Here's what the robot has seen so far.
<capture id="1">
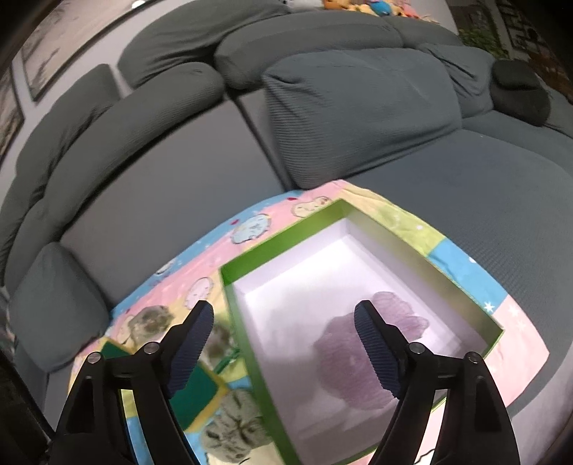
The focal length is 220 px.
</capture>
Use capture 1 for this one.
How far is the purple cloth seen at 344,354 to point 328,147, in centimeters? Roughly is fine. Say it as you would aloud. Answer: Forty-one centimetres.
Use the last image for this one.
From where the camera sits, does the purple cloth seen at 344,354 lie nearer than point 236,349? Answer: Yep.
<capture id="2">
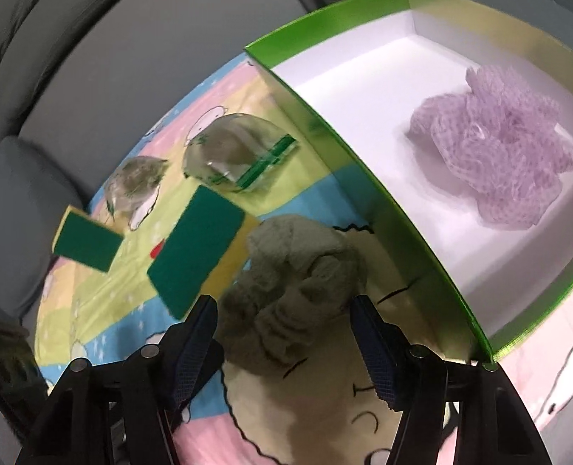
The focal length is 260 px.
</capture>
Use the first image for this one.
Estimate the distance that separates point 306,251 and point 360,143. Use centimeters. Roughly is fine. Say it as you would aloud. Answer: Thirty centimetres.
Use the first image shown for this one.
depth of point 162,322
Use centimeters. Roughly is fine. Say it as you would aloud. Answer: Thirty-six centimetres.
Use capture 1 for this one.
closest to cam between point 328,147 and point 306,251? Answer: Point 306,251.
